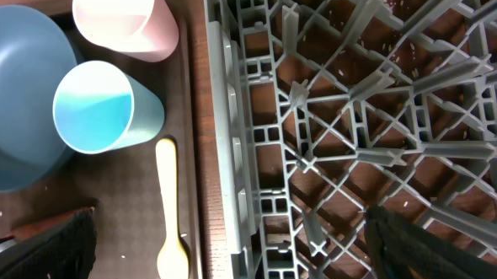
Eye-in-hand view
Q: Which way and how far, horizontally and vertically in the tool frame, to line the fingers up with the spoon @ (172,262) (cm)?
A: left by 5.5 cm and down by 16.9 cm
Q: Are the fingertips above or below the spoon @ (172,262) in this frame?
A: above
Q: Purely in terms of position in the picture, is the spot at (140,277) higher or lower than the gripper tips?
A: lower
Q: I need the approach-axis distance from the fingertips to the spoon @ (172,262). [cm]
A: around 12.8 cm
